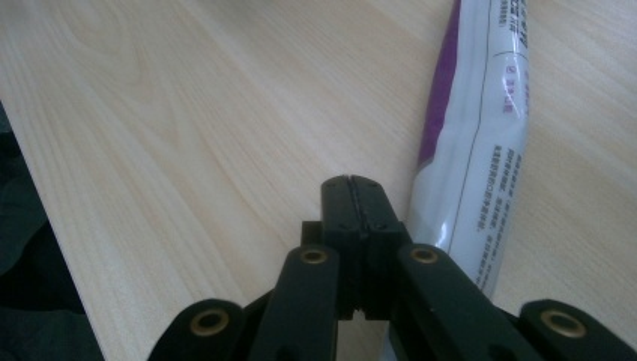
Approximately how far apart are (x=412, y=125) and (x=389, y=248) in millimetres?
87

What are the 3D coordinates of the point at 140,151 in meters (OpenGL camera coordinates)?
(-0.084, 0.014, -0.154)

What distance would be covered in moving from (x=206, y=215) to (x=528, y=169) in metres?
0.136

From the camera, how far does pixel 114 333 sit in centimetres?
12.1

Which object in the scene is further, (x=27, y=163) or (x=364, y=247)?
(x=27, y=163)

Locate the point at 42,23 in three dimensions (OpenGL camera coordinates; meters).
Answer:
(-0.169, 0.096, -0.200)

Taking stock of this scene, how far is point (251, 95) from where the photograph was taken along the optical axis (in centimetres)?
16.3

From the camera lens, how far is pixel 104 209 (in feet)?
0.469

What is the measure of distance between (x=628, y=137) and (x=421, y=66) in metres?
0.092

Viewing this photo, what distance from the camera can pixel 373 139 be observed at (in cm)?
14.7

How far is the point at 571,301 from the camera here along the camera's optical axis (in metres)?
0.114

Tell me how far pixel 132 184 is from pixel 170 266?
0.147ft

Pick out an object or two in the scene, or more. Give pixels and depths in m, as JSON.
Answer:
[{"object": "tube", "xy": [483, 127], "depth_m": 0.114}]

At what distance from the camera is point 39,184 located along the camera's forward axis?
0.151 metres

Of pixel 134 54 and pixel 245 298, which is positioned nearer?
pixel 245 298

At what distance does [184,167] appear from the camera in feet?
0.488

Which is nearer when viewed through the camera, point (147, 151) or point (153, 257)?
point (153, 257)

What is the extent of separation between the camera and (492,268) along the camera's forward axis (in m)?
0.099
